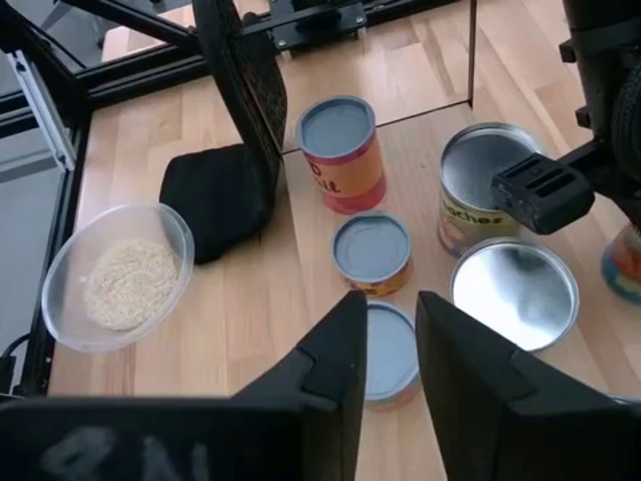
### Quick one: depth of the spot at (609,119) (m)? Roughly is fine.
0.22m

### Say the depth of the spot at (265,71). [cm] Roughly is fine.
43cm

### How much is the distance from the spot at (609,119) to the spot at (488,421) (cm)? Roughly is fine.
22cm

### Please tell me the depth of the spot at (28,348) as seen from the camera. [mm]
466mm

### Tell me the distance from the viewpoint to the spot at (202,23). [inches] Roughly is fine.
12in

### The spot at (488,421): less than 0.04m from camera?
no

